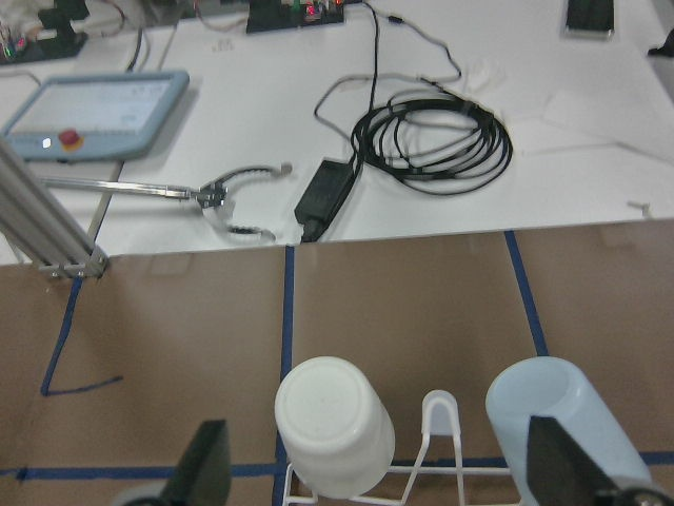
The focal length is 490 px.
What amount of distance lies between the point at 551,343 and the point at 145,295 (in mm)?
401

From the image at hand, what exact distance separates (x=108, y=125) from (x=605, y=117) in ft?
2.310

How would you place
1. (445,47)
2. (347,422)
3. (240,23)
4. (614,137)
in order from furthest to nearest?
(240,23), (445,47), (614,137), (347,422)

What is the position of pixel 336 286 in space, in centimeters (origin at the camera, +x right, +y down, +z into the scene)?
(-0.3, 3.3, 49.4)

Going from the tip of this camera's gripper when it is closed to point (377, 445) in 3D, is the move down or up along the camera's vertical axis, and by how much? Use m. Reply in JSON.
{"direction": "down", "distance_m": 0.071}

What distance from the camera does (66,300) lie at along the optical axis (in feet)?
1.695

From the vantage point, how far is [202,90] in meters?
0.784

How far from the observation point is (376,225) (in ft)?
1.766

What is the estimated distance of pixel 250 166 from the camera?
2.244ft

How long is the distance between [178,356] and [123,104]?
1.486ft

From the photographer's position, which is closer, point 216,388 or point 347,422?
point 347,422

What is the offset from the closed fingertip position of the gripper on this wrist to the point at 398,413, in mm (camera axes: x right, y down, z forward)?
(40, 82, 265)

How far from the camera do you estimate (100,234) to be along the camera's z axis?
1.852 ft

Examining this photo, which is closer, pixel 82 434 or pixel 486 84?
pixel 82 434

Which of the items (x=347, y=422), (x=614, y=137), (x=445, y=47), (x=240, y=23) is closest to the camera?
(x=347, y=422)

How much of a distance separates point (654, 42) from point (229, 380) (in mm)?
776

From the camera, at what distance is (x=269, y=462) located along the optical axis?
1.367 ft

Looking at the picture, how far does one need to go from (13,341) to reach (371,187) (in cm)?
41.7

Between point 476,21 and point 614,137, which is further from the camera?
point 476,21

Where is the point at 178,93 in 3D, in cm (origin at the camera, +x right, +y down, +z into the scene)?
(-24.6, -24.4, 74.9)

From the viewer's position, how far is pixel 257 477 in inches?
16.22

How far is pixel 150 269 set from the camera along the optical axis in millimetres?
527

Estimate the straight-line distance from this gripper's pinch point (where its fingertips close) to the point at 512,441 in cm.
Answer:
16.6

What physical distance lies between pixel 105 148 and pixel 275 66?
29.1cm

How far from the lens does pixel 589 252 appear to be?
48.4 cm

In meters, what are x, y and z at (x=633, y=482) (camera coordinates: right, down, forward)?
(0.153, 0.119, 0.253)

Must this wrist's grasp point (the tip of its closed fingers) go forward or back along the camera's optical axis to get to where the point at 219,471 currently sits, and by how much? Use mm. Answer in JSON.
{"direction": "back", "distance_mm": 25}
